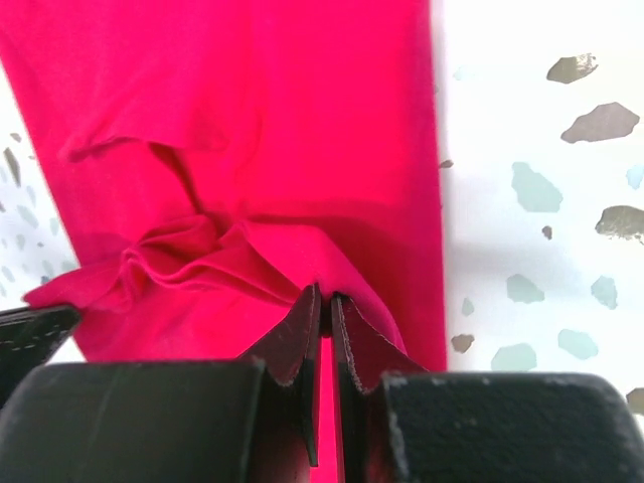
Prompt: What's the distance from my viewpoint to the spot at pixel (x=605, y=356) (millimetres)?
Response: Around 154 millimetres

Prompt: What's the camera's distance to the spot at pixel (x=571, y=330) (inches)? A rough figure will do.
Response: Around 6 inches

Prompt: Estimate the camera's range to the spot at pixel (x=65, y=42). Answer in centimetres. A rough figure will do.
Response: Around 20 centimetres

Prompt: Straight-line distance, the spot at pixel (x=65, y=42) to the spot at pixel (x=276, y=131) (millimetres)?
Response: Around 129 millimetres

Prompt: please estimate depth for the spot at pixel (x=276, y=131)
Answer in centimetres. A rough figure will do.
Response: Around 17 centimetres

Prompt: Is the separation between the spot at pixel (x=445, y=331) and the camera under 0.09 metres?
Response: Nope

